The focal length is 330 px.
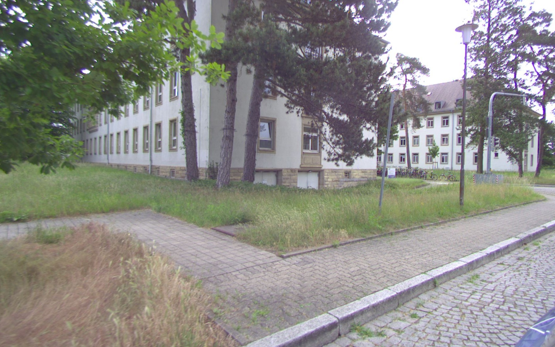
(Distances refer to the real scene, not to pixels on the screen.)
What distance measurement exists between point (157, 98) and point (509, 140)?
1258 inches

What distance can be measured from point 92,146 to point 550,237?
48.7 m

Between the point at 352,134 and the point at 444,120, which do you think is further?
the point at 444,120

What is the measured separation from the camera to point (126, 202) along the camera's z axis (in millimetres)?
9116

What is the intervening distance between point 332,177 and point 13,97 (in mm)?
23488

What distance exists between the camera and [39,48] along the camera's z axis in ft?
9.53

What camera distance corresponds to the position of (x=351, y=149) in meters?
15.2

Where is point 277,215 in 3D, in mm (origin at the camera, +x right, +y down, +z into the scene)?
(-5, 823, 6761)

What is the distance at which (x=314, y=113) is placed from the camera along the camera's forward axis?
19.8 metres

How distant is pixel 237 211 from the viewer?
692 cm

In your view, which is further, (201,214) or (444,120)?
(444,120)

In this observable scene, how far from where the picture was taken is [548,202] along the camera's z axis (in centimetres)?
1252

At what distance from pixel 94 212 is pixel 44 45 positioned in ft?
21.7

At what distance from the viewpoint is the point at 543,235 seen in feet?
25.0

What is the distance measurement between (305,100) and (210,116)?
562 centimetres

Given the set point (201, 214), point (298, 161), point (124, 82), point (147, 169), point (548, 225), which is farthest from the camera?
point (147, 169)

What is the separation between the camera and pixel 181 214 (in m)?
7.92

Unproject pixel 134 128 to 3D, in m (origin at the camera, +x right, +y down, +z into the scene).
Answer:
(-12.91, -3.94, 29.43)

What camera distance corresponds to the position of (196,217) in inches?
289

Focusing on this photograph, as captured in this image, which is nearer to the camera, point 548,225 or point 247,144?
point 548,225

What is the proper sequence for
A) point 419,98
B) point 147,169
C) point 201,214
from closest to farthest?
point 201,214 < point 147,169 < point 419,98

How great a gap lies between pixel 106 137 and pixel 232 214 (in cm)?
3581

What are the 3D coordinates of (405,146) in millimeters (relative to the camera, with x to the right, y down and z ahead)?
(27455, -5575, 69617)
